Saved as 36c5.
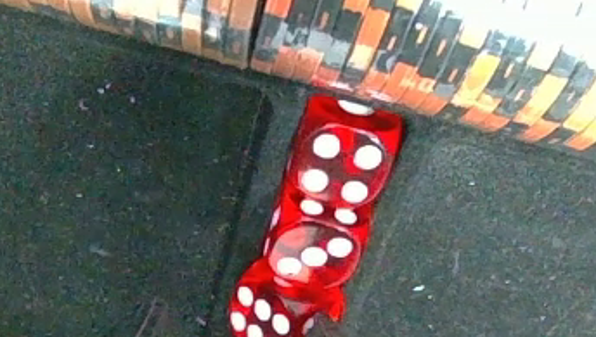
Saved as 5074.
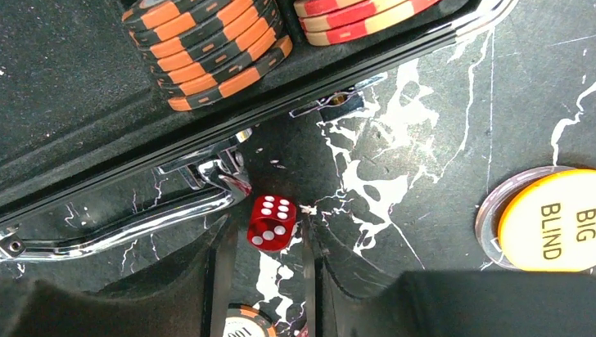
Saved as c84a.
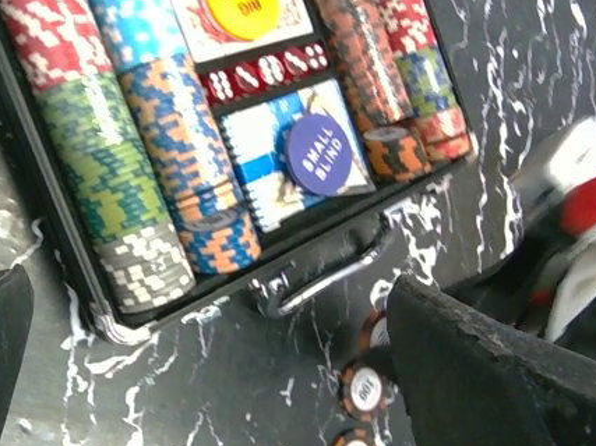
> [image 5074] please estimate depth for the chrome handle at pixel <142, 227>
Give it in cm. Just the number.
15.3
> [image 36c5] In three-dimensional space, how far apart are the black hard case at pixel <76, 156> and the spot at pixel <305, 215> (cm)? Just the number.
5.3
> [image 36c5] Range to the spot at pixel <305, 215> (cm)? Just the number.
13.8
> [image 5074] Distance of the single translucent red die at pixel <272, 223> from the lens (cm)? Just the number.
14.9
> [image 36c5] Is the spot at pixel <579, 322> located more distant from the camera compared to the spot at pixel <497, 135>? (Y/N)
Y
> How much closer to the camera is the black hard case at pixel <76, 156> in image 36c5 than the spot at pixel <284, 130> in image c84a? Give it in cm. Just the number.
18.9
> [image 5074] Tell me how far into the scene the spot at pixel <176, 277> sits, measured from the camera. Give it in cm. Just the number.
7.8
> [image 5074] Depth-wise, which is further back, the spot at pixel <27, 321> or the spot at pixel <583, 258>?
spot at pixel <583, 258>
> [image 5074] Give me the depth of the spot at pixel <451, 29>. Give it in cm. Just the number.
8.9
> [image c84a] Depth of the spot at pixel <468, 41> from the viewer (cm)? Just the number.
51.0
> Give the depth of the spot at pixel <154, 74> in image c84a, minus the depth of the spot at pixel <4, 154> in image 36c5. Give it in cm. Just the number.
12.4
